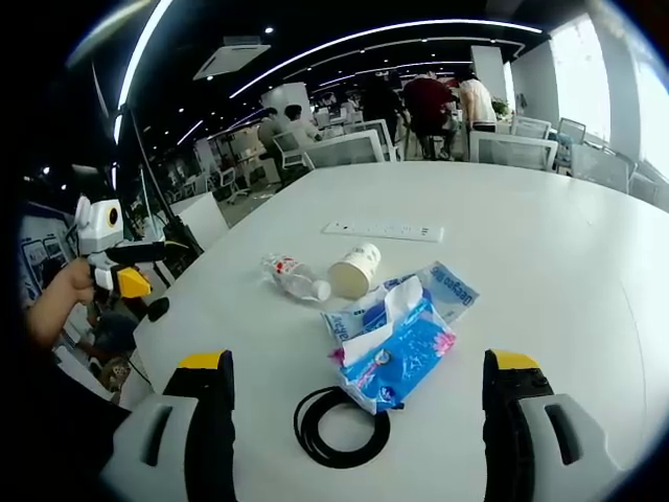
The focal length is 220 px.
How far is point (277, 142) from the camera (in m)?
3.029
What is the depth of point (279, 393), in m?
0.258
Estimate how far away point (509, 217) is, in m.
0.464
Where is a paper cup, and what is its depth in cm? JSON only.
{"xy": [351, 274], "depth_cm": 35.9}
